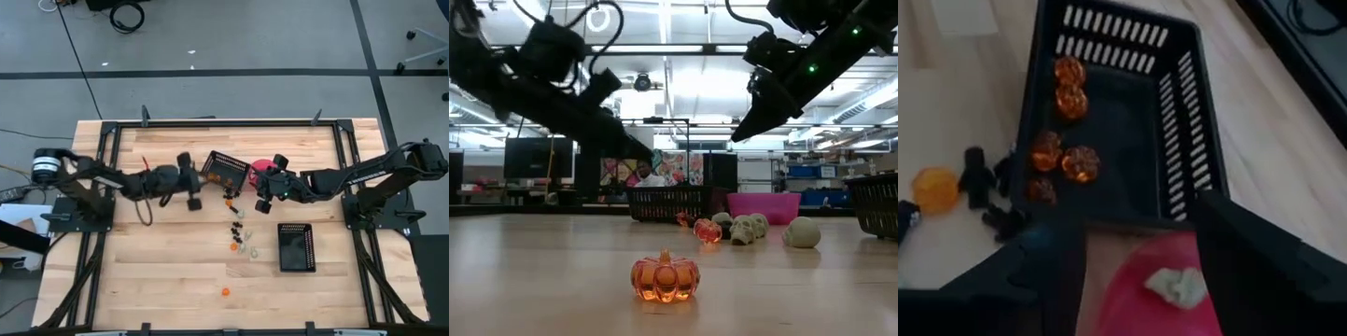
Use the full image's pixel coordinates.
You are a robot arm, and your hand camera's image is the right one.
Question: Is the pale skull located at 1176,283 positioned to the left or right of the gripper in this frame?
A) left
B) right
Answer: B

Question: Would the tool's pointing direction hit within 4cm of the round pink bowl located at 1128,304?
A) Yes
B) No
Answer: B

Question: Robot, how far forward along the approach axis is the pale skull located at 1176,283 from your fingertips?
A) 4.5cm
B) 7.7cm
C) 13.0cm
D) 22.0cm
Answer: B

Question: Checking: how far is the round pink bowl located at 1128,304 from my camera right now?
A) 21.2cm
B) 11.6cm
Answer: A

